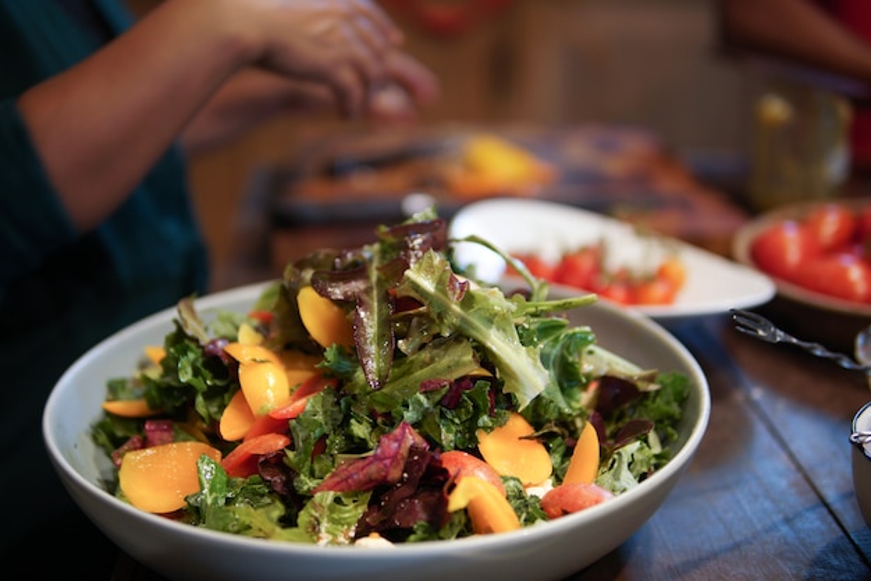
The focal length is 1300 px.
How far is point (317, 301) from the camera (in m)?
0.60
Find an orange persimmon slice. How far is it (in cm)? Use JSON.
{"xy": [163, 475], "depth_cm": 56.9}
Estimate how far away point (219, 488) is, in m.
0.55
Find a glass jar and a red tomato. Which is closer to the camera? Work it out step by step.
Glass jar: pixel (797, 145), depth ~ 100.3 cm
Red tomato: pixel (572, 498), depth ~ 54.3 cm
Compare the depths: 54.3 < 100.3
Closer to the camera: red tomato
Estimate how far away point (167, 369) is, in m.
0.62
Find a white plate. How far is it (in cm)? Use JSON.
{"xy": [622, 250], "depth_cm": 88.5}
